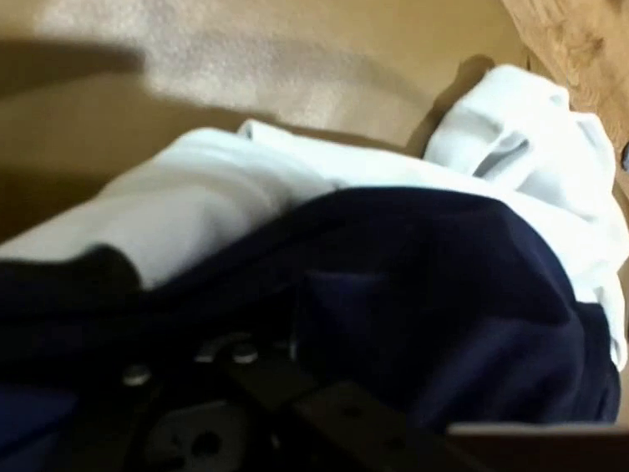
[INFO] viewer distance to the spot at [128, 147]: 167 mm.
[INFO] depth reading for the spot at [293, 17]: 180 mm.
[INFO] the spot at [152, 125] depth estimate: 169 mm.
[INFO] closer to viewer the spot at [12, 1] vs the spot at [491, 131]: The spot at [12, 1].
